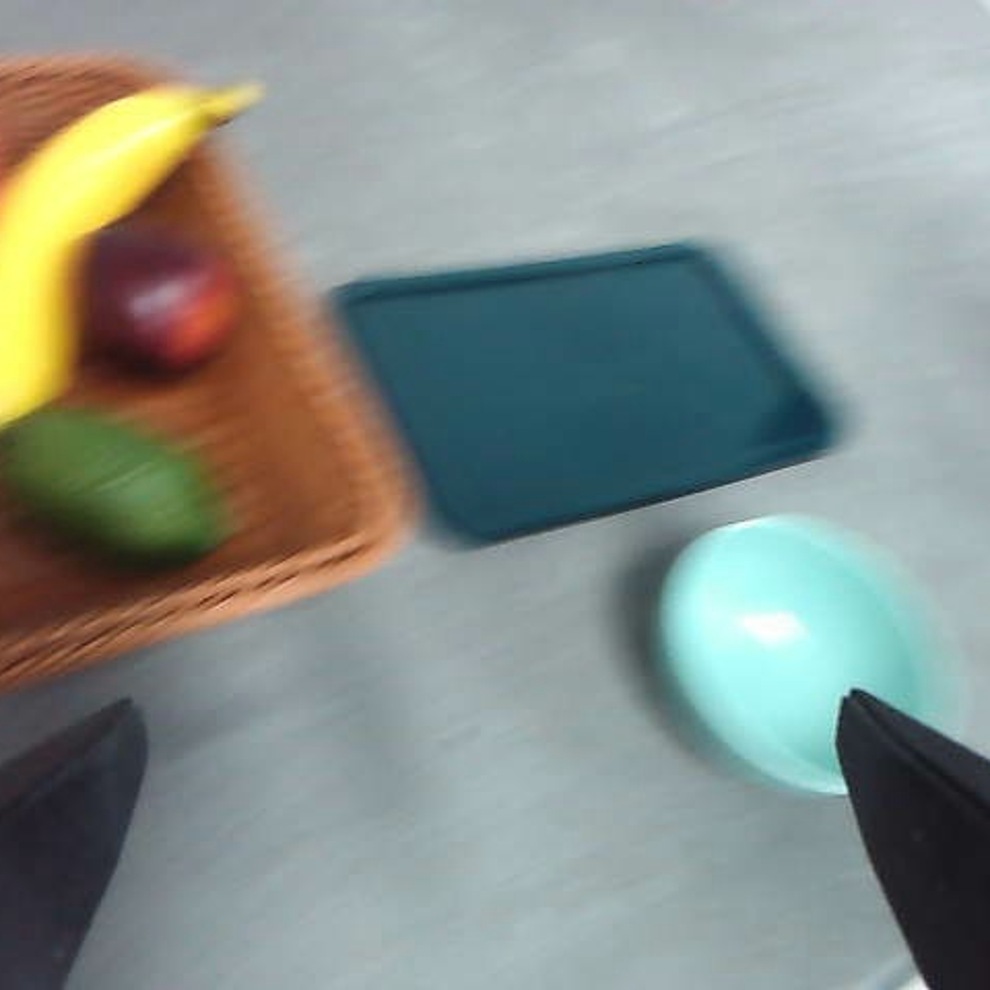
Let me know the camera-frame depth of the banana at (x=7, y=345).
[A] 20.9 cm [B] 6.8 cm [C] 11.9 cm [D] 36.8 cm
[D]
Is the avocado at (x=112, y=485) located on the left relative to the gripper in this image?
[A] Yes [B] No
[A]
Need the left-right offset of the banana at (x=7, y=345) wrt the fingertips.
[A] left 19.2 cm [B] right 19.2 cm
[A]
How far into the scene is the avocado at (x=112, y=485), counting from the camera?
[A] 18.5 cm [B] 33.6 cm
[B]
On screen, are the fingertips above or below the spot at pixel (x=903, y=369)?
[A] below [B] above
[A]
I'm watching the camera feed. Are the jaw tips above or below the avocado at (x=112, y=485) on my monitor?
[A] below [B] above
[A]
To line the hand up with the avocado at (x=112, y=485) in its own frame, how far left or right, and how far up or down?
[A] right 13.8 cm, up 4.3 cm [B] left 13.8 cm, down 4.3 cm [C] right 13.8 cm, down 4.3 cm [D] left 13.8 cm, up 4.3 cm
[B]
